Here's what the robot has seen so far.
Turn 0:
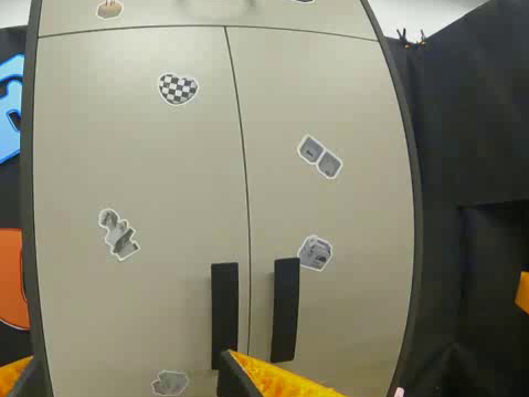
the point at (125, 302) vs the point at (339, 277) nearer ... point at (125, 302)
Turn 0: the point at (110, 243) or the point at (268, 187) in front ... point at (110, 243)
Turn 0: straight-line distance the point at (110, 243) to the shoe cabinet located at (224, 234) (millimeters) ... 134
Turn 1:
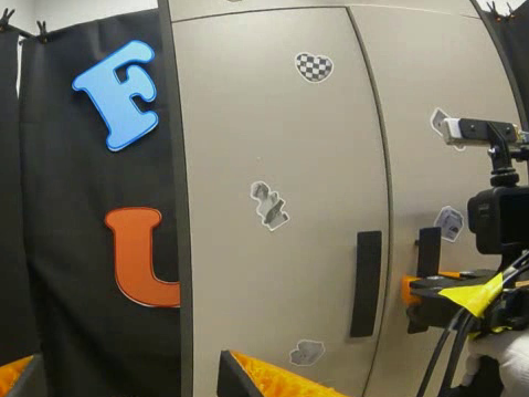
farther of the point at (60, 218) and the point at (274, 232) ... point at (60, 218)
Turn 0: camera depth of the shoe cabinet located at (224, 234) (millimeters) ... 414
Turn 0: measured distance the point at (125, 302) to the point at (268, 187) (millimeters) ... 233
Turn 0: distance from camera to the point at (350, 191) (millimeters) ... 458
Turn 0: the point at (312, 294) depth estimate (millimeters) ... 449
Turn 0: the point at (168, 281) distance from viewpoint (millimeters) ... 388
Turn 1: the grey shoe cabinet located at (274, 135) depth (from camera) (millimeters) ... 434
